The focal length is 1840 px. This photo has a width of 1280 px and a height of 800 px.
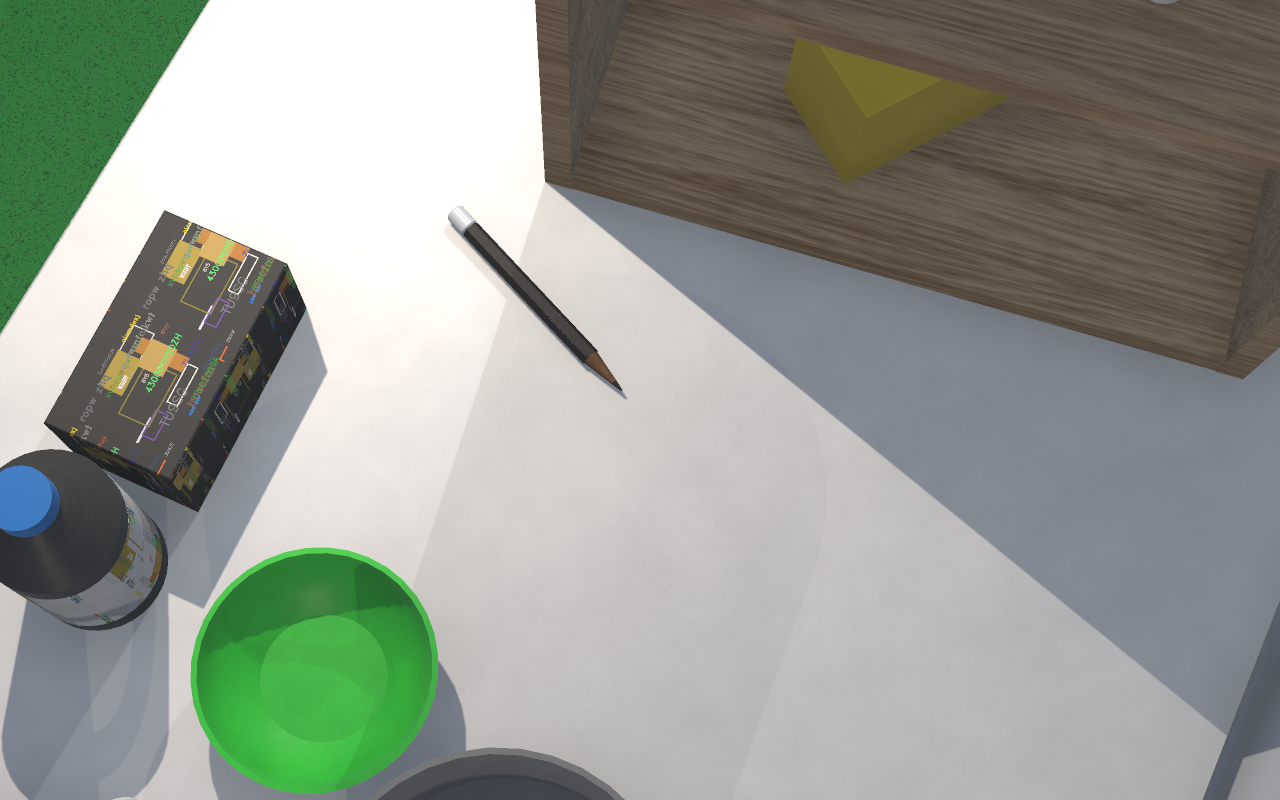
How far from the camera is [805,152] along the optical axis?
1.02m

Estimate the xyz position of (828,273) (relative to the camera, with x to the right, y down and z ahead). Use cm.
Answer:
(10.4, -7.0, 101.9)

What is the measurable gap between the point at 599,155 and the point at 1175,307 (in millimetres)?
325

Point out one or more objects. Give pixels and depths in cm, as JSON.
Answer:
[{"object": "pencil", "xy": [530, 292], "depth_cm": 100.0}, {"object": "box", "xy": [179, 360], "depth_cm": 92.1}]

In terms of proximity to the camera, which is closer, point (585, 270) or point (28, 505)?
point (28, 505)

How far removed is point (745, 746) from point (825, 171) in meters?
0.32

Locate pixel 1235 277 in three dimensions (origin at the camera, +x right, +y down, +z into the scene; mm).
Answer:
(325, -67, 1008)

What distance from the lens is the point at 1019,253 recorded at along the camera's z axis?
3.310 feet

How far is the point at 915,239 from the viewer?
1009mm

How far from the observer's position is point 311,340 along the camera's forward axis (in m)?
1.00

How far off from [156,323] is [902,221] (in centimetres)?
40.1

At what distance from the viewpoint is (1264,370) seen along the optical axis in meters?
1.01

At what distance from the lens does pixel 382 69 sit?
41.21 inches

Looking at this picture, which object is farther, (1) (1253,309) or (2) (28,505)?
(1) (1253,309)

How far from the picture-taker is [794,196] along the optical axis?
1015 millimetres

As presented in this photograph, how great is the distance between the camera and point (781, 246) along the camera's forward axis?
1.02 meters

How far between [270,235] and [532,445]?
0.19m
